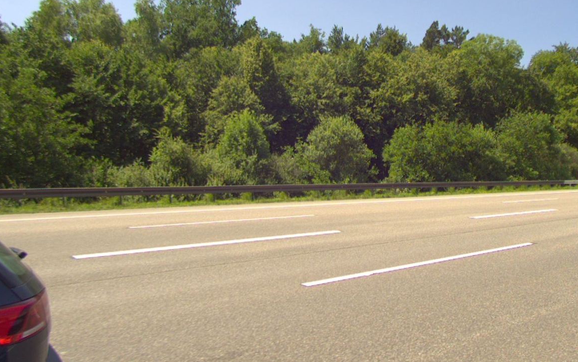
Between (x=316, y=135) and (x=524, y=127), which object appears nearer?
(x=316, y=135)

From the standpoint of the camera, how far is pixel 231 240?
10504 millimetres

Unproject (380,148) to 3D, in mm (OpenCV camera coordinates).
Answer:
(8811, -3022, 47246)

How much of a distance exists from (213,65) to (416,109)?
2078 centimetres

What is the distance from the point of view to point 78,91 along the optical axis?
32865 mm

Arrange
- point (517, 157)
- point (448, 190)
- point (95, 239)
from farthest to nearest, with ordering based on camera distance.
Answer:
point (517, 157) > point (448, 190) > point (95, 239)

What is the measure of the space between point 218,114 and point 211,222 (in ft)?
83.6

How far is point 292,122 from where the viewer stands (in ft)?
143

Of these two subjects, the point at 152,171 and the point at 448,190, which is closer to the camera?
the point at 152,171

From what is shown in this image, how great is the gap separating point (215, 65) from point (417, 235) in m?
39.5

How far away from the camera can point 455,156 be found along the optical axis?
4241 centimetres

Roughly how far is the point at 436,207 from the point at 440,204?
1.52 metres

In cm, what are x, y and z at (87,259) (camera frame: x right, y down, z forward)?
(-323, 123, 828)

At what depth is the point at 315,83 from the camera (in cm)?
4489

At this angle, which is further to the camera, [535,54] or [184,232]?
[535,54]

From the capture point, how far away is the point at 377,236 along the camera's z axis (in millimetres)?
10863

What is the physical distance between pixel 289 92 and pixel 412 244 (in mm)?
35956

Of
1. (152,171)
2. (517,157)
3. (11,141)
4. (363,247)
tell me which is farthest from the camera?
(517,157)

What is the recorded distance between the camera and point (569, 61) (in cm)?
7384

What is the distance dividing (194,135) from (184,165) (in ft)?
46.4

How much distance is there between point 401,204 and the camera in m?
20.8

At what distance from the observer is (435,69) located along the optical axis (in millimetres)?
55549

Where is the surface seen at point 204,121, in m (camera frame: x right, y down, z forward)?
(-6.85, -4.70, 40.86)
